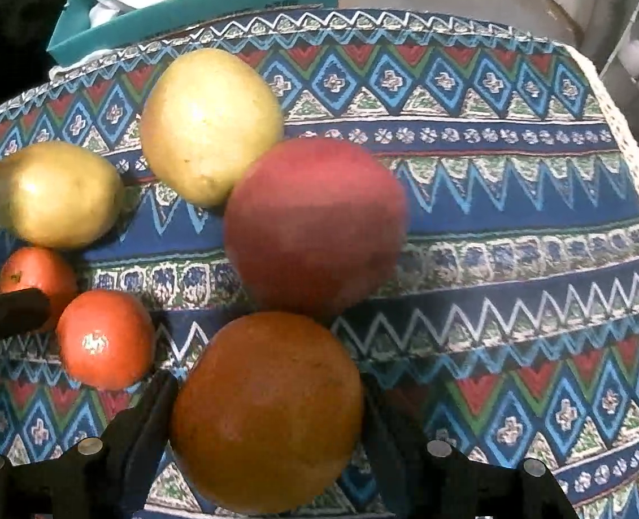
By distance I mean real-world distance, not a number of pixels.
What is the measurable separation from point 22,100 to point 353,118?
0.27 m

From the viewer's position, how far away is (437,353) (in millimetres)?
151

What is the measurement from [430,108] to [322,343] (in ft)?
0.55

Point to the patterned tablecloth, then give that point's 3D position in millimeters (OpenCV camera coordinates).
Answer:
(533,277), at (114, 7, 159)

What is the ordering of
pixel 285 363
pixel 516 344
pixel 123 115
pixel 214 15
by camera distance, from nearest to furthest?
1. pixel 285 363
2. pixel 516 344
3. pixel 123 115
4. pixel 214 15

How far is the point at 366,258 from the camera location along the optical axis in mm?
114

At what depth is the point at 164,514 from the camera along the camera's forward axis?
0.389ft

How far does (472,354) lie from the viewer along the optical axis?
15.0 centimetres

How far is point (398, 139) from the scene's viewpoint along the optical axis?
0.19 meters

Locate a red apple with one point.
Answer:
(316, 226)

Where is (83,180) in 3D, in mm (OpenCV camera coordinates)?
(-110, -41, 135)

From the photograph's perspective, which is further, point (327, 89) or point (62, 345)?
point (327, 89)

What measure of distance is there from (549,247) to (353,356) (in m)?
0.12

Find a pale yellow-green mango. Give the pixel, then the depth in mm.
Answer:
(211, 125), 130 mm

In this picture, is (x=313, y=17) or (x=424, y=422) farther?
(x=313, y=17)

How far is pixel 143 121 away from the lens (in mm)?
139

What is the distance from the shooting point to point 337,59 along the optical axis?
0.20 meters

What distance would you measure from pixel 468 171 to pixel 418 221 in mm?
47

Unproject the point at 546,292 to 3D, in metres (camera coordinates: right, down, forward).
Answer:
(0.121, 0.014, 0.155)

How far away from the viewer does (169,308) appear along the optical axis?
0.16 metres
